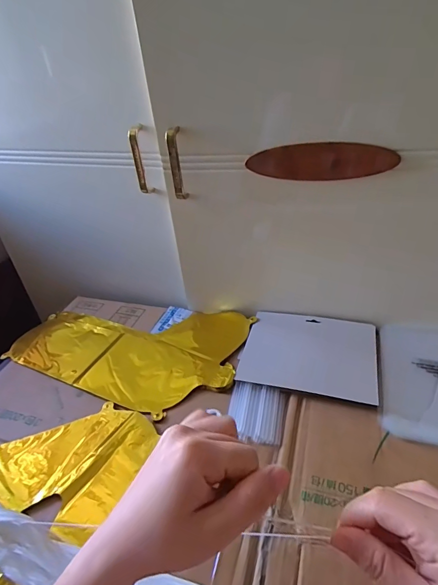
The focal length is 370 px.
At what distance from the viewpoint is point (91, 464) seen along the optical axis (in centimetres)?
45.4

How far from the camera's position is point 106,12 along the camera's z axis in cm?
108.4

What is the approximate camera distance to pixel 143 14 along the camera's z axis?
47.2 cm

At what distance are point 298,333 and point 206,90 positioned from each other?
42.7 centimetres

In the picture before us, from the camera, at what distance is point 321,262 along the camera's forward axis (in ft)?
2.335

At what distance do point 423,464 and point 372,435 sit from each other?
6.0cm

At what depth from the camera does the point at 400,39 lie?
637mm

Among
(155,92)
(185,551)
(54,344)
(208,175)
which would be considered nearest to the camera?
(185,551)

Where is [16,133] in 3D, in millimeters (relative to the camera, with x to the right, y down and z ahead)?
(-523, -410, 947)

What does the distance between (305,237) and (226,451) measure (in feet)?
1.864

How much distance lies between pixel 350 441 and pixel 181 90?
0.552 m

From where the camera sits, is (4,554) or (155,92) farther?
(155,92)

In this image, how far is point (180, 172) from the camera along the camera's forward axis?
1.771ft

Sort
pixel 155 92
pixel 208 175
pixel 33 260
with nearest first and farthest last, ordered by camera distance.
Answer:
pixel 155 92
pixel 208 175
pixel 33 260

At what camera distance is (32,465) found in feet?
1.492

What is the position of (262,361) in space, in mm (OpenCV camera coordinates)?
(66, 106, 560)

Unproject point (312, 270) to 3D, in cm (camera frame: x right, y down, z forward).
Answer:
(17.9, -4.2, 70.3)

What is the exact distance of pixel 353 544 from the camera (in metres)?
0.194

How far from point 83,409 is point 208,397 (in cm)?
18.0

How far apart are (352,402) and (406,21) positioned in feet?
2.083

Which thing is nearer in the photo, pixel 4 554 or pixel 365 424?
pixel 4 554

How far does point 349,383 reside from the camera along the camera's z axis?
0.518 m

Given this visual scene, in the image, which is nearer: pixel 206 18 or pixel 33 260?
pixel 206 18
